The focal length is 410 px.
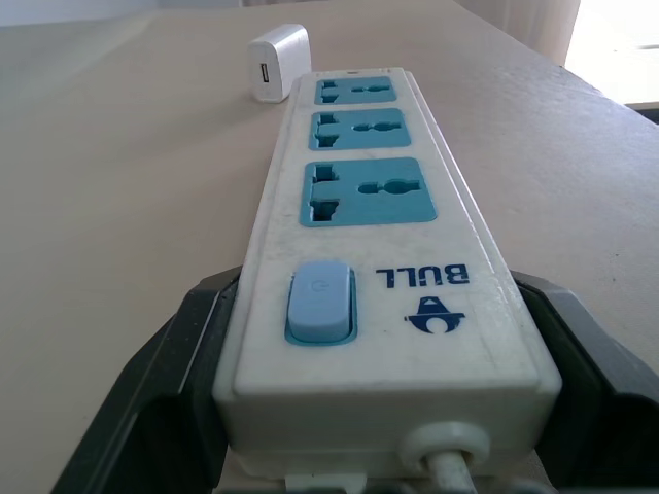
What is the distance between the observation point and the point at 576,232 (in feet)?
0.456

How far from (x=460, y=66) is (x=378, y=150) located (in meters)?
0.220

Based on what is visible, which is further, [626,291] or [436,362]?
[626,291]

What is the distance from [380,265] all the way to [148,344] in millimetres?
44

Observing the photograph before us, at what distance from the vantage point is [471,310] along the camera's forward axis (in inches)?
2.76

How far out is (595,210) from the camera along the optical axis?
0.484 feet

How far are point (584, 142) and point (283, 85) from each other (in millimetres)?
171

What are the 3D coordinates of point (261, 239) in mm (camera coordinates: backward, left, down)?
(-91, 15, -2)

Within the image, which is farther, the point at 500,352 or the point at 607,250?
the point at 607,250

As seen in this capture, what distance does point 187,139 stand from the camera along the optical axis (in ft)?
0.771

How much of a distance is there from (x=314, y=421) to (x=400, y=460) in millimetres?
19

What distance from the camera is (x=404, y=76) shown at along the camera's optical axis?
0.595ft

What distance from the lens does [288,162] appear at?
121 millimetres

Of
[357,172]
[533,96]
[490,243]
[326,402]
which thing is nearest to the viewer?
[326,402]

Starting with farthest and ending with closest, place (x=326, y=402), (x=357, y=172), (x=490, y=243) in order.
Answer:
1. (x=357, y=172)
2. (x=490, y=243)
3. (x=326, y=402)

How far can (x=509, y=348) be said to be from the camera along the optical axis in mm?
64

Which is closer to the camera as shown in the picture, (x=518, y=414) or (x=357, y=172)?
(x=518, y=414)

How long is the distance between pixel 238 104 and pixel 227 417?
24.6 centimetres

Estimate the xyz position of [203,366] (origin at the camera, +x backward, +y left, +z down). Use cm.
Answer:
(-6.3, 2.0, 1.8)

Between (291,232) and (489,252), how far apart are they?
0.137 feet

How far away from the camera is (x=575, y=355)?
6.1 cm

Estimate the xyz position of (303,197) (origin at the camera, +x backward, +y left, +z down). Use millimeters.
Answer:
(-104, 7, -13)

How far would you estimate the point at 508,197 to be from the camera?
0.160 m
